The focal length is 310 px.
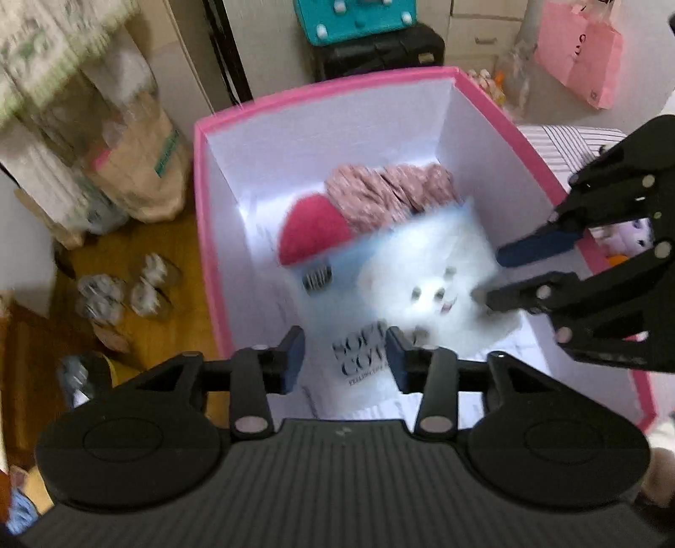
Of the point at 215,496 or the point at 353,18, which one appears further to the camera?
the point at 353,18

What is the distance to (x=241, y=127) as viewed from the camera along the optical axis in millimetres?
201

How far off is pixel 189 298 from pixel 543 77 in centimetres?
150.1

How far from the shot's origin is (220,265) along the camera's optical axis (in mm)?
165

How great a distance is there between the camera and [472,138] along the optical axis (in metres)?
0.225

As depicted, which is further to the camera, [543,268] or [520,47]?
[520,47]

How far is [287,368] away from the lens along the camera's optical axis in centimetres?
10.9

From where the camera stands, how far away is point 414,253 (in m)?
0.184

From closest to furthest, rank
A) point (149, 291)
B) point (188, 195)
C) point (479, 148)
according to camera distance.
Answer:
point (479, 148) < point (149, 291) < point (188, 195)

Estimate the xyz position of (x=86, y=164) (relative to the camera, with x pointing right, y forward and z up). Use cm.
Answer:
(-78.0, 69.9, 29.5)

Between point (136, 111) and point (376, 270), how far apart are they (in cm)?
93.6

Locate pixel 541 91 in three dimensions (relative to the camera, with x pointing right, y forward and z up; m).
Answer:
(0.762, 0.889, 0.641)

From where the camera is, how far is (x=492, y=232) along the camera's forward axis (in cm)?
24.4

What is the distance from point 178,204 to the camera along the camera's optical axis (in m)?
0.907

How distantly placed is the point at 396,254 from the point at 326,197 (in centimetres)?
8.5

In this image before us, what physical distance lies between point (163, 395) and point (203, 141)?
0.576ft

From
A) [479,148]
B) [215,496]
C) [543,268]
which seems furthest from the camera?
[479,148]

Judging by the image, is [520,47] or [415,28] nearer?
[415,28]

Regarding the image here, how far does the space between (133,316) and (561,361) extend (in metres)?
1.198

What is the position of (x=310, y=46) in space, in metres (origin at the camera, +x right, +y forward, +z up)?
(-0.082, 0.701, 0.572)

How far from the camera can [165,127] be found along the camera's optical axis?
828 millimetres

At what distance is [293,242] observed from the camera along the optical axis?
230 millimetres

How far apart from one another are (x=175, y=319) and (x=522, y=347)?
102.1cm
